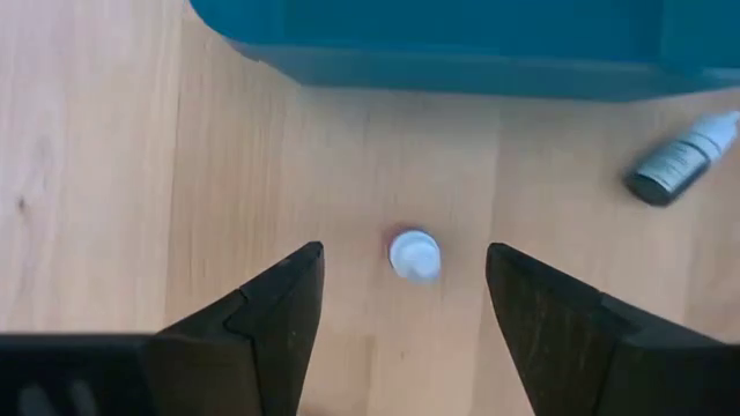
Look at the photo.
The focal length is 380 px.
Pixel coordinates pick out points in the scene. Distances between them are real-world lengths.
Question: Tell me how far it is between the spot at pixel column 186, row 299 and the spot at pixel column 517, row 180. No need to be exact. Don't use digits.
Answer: One hundred fifty-four millimetres.

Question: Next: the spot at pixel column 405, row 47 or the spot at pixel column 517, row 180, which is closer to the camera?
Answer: The spot at pixel column 405, row 47.

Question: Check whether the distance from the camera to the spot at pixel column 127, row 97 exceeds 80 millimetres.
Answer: Yes.

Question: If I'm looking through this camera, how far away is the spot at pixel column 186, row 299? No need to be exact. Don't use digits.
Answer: One hundred sixty-four millimetres.

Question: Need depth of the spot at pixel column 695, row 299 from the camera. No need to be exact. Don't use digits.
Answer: One hundred sixty-eight millimetres.

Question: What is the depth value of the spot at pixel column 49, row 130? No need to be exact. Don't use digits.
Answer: One hundred sixty millimetres.

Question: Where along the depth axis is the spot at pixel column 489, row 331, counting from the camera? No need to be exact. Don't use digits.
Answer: One hundred sixty-seven millimetres.

